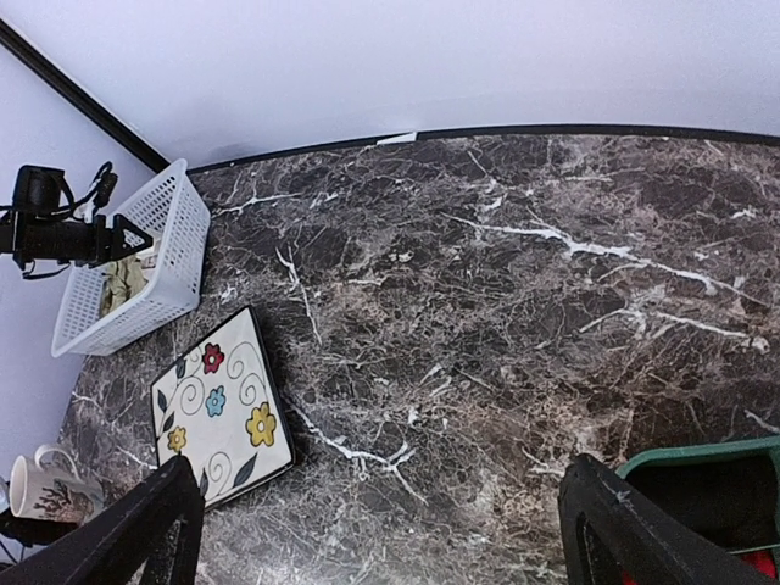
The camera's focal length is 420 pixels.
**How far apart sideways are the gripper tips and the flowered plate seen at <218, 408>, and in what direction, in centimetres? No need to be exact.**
Best guess: 19 cm left.

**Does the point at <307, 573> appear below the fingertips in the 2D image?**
Yes.

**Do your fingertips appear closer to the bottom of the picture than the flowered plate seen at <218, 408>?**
Yes.

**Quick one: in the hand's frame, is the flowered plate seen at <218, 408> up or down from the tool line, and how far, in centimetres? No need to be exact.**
Move the gripper 23 cm down.

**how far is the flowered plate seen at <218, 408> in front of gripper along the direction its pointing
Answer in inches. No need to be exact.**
The flowered plate seen at <218, 408>: 11 in.

